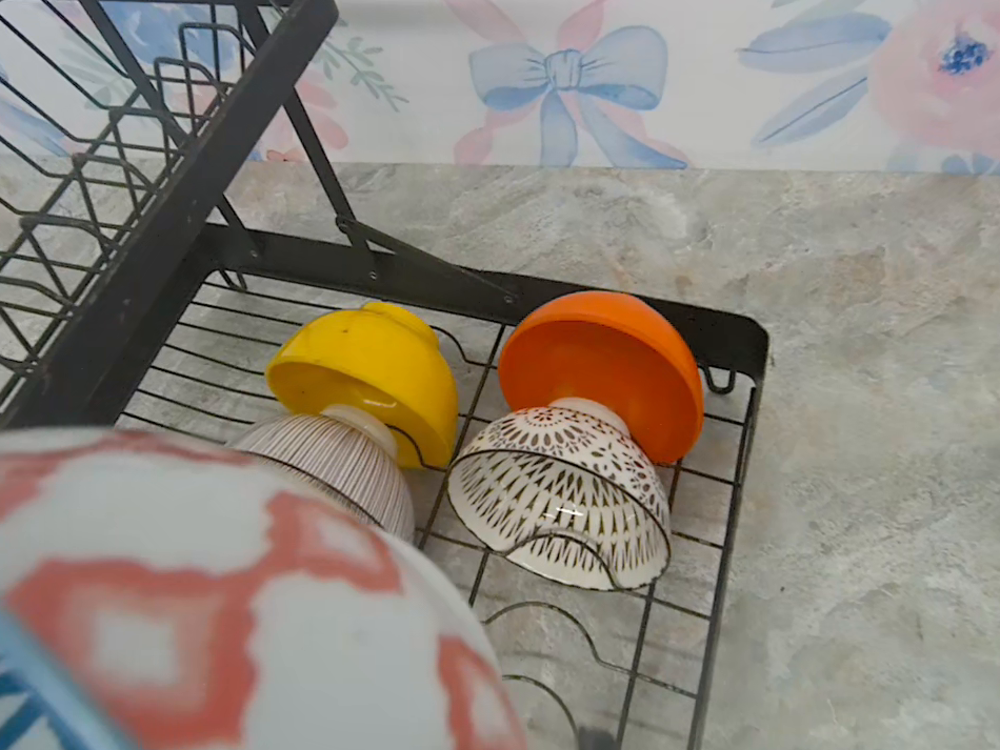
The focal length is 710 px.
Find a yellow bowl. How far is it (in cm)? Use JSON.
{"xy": [363, 357], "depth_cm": 35.7}
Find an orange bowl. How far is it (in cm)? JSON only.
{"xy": [595, 343], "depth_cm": 36.3}
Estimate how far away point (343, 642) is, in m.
0.060
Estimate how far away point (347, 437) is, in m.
0.347
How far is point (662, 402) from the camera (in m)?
0.369
